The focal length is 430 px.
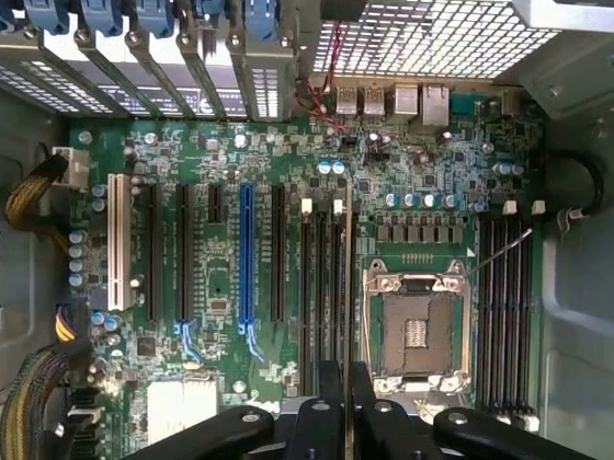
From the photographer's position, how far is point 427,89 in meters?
0.267

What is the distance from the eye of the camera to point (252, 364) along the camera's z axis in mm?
289

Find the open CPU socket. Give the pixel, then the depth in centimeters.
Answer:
[413,332], 29.5 centimeters

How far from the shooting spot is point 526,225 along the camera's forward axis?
0.297 meters

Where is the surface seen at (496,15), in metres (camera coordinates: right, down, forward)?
(0.080, -0.091, 0.184)

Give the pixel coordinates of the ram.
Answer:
(345, 294)

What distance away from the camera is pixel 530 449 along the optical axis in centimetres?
8.5

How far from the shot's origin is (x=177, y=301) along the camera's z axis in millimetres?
280

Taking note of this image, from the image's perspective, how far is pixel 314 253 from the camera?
290mm

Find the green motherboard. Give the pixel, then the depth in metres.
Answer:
(222, 294), 0.288 metres

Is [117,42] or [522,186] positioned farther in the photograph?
[522,186]

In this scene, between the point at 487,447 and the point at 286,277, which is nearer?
the point at 487,447

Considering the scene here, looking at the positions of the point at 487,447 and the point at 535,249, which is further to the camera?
the point at 535,249

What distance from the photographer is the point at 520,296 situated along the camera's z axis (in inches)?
11.81

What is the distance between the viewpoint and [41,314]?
260mm

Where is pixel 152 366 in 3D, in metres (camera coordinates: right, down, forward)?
(-0.103, 0.091, 0.285)

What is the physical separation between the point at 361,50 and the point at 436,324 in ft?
0.603

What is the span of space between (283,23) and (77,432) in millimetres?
269

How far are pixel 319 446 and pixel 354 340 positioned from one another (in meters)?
0.210

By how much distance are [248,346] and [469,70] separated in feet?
0.721
